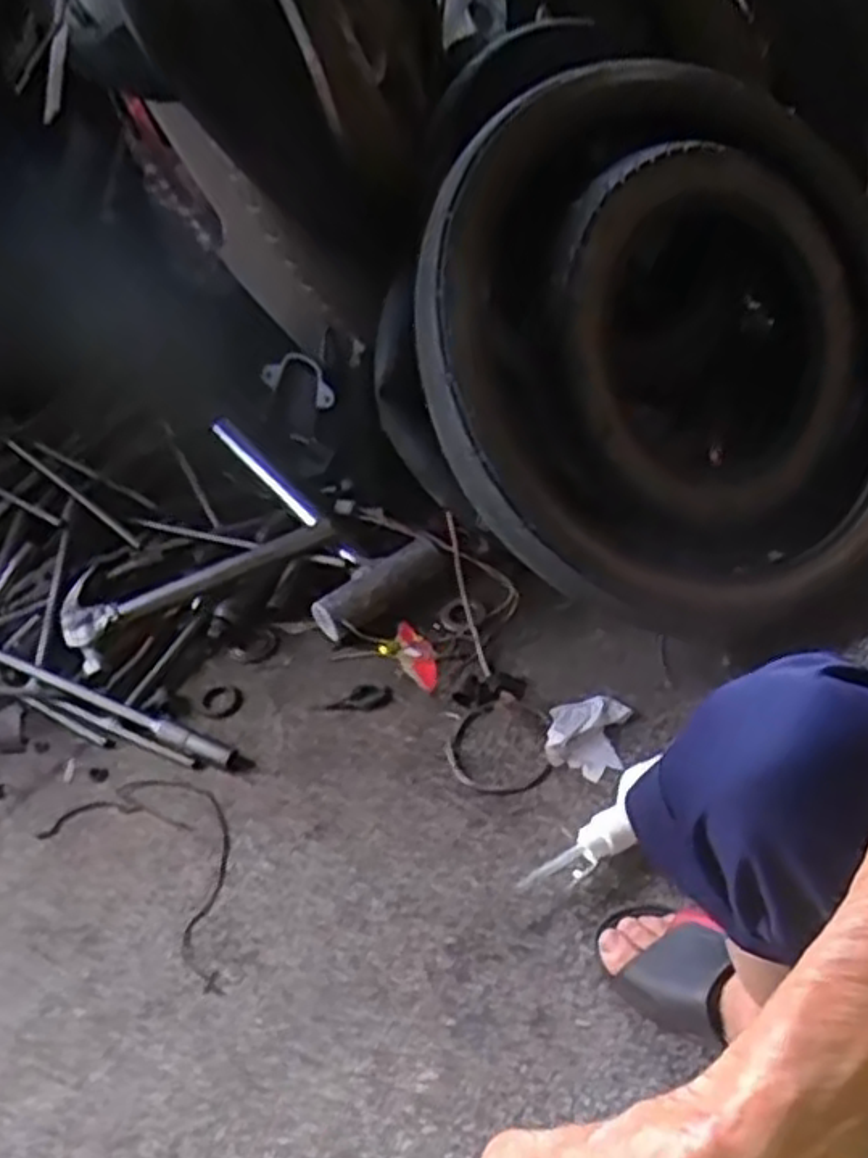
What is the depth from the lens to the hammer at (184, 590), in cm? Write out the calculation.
Edges: (83, 666), (333, 525)
Actual size across the view ~ 30.6 cm
Apparent size = sqrt((333 - 83)**2 + (666 - 525)**2) = 287 px
Focal length ~ 970 px
Depth = focal length * actual size / apparent size = 970 * 30.6 / 287 = 103.4 cm
